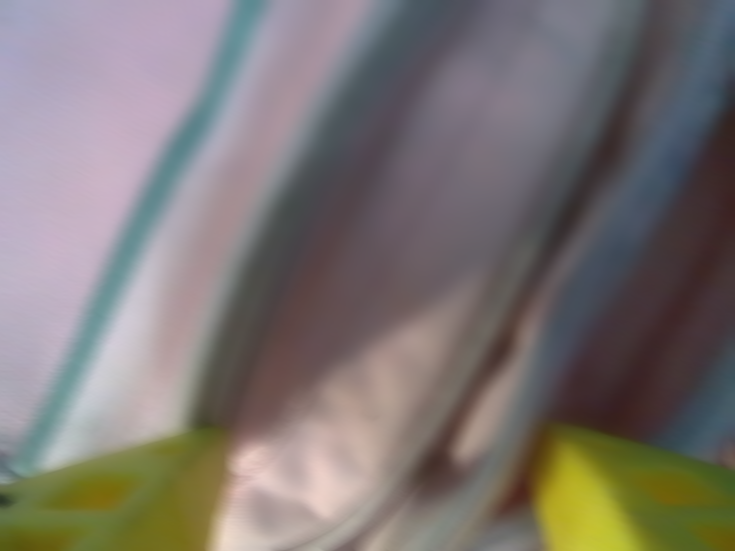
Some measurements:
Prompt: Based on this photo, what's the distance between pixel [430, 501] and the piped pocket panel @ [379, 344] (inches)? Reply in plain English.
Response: Just about 1.4 inches.

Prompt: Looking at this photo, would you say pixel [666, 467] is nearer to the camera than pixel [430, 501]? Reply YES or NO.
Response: YES.

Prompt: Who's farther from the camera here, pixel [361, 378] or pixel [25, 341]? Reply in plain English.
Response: Pixel [25, 341], by depth.

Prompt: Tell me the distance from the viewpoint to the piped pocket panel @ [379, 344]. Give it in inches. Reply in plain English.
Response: 3.8 inches.

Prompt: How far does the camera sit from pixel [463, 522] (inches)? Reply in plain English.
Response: About 3.5 inches from the camera.

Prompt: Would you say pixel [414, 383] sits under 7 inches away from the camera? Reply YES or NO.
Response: YES.

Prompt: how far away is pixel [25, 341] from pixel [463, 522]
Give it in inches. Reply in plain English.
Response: Roughly 4.7 inches in a straight line.

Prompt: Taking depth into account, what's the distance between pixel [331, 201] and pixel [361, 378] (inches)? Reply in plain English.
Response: Looks like 1.5 inches.

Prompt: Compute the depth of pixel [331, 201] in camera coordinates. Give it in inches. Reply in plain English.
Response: 3.7 inches, roughly.

